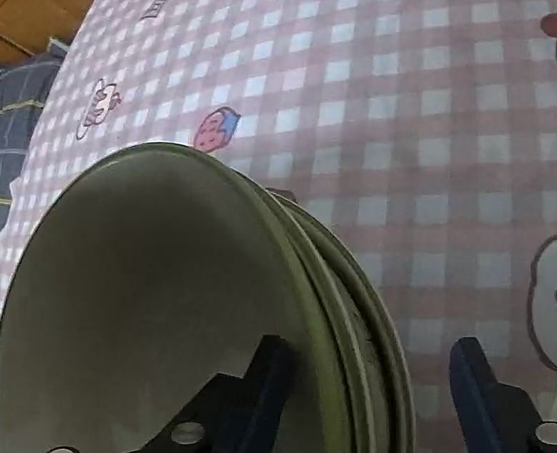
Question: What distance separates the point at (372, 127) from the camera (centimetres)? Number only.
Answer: 18.4

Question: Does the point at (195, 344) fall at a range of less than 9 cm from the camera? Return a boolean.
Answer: false

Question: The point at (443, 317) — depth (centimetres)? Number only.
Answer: 14.7

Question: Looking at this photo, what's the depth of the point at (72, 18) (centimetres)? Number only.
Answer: 83.7

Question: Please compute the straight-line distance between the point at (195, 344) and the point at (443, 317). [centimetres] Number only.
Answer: 8.7

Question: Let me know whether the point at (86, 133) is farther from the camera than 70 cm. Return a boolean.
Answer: false

